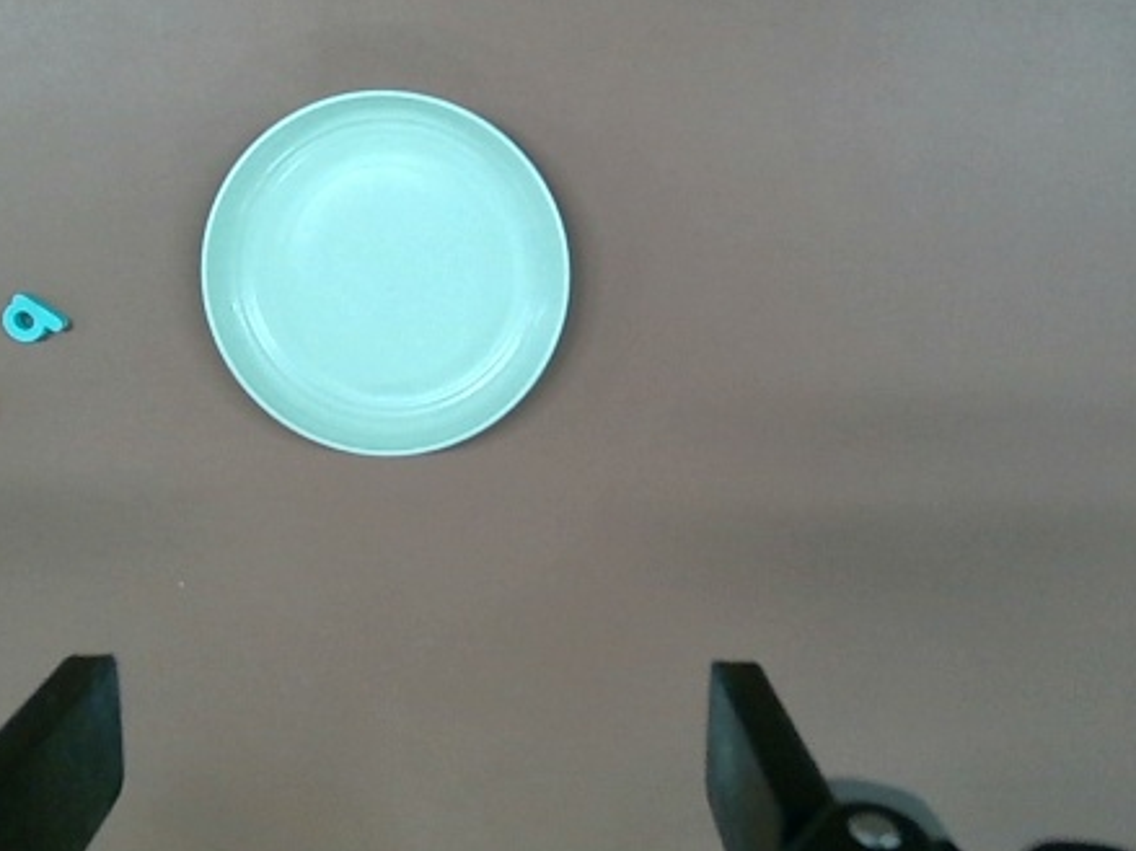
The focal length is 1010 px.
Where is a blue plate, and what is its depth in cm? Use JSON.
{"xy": [384, 244], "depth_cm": 55.8}
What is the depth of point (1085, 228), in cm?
55.3
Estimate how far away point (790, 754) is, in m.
0.12
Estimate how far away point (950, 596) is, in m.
0.58
